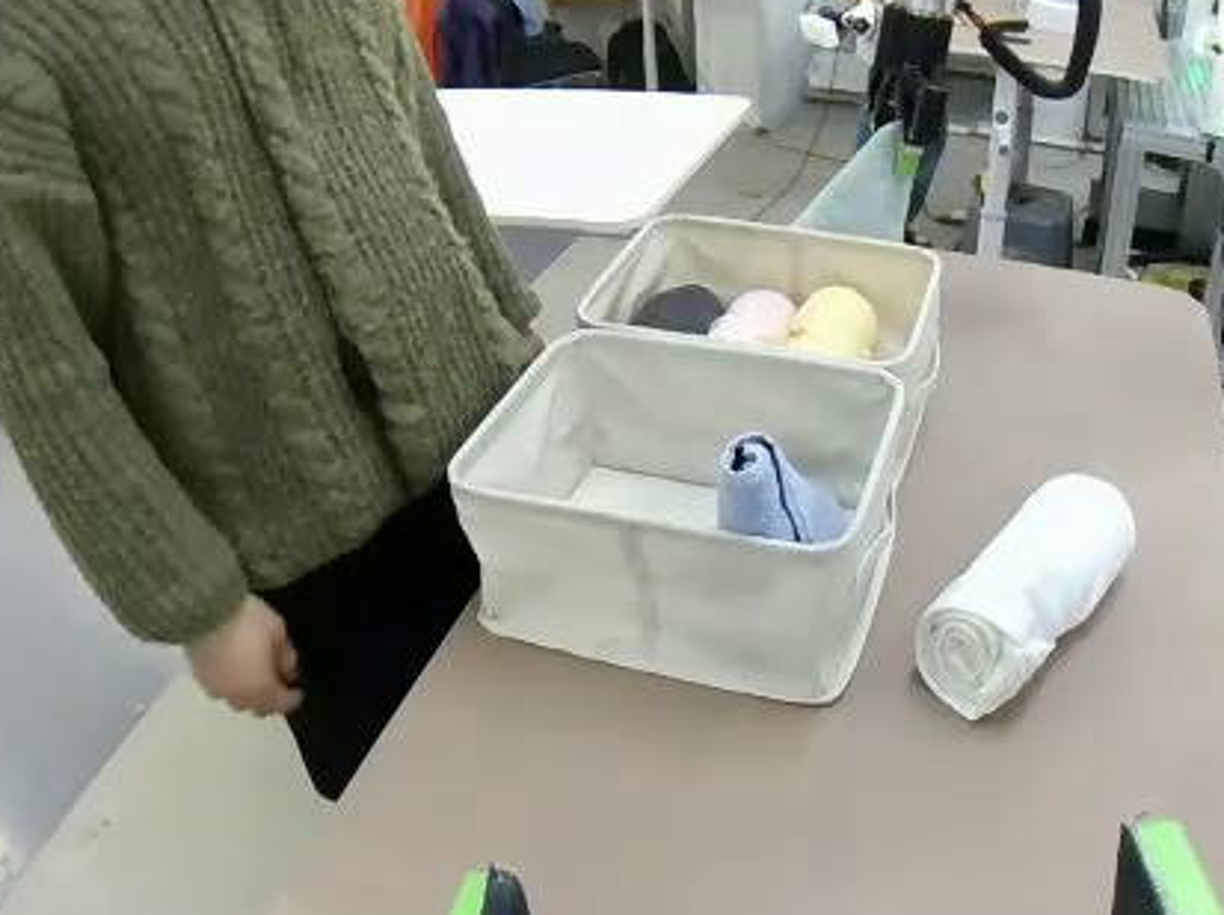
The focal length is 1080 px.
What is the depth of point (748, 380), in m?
0.825
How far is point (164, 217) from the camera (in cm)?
59.8
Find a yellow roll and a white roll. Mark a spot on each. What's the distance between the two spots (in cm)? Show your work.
Yellow roll: pixel (837, 324), depth: about 95.6 cm
White roll: pixel (1047, 570), depth: about 71.0 cm
Offset in the image plane: about 25.1 cm
Depth offset = 95.6 - 71.0 = 24.6 cm
Straight-line distance = sqrt(offset in the image plane^2 + depth offset^2) = sqrt(25.1^2 + 24.6^2) = 35.1 cm
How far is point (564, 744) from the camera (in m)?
0.704
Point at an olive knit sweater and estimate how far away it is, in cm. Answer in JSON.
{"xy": [229, 300], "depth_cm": 64.8}
